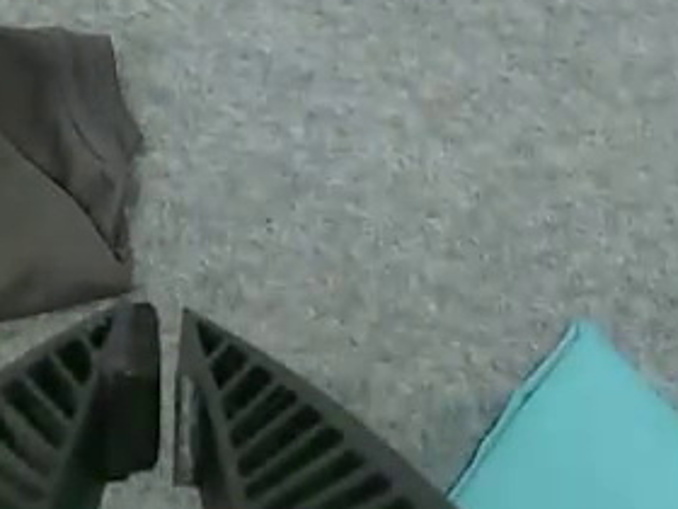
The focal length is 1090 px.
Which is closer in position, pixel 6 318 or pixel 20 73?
pixel 6 318

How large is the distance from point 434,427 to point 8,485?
347mm

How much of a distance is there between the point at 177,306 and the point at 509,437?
0.442 ft

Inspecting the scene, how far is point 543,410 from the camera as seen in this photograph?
437 millimetres

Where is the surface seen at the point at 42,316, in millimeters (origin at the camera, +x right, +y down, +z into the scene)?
(-109, 23, 396)

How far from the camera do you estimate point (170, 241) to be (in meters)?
0.430

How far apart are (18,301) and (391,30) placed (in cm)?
23.8

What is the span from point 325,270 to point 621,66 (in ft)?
0.751

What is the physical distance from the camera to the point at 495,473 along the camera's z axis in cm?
41.8

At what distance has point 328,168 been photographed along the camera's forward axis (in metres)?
0.478

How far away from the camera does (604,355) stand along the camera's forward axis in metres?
0.459

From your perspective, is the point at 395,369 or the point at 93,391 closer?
the point at 93,391

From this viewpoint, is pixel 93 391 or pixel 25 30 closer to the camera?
pixel 93 391

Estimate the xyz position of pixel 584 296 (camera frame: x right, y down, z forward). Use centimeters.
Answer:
(10.8, 1.8, 50.0)

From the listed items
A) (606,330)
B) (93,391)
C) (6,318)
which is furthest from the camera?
(606,330)

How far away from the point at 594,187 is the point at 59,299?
0.267 m

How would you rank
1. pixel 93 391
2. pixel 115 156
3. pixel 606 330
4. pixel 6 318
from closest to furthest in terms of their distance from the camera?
pixel 93 391
pixel 6 318
pixel 115 156
pixel 606 330

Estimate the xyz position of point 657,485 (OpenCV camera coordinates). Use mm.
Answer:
(120, 87, 442)

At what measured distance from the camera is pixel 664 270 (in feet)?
1.725

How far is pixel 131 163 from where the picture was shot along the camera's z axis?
1.441ft

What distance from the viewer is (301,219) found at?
46.0 cm

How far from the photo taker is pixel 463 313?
1.541 feet

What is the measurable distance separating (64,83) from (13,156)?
0.140ft
